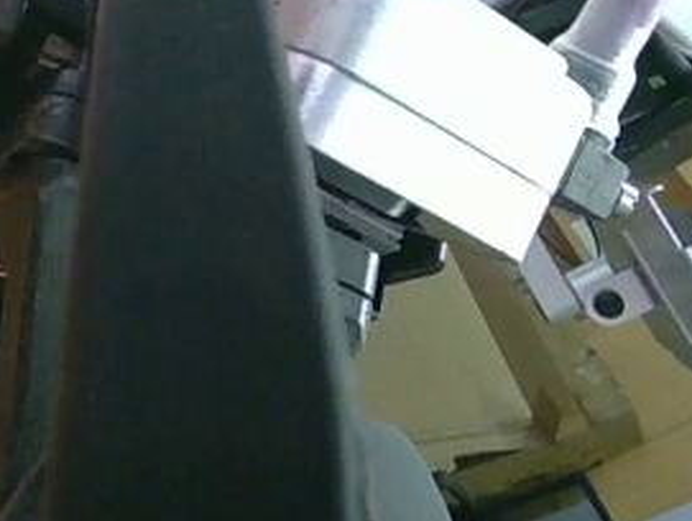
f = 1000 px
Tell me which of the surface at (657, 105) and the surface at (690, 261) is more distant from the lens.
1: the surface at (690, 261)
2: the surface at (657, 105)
1: the surface at (690, 261)
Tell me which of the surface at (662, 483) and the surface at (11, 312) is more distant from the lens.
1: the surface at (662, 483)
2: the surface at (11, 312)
1: the surface at (662, 483)
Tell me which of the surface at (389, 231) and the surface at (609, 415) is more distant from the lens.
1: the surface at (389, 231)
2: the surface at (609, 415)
2: the surface at (609, 415)
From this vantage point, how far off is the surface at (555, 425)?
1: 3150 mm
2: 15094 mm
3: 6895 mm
1: 3150 mm
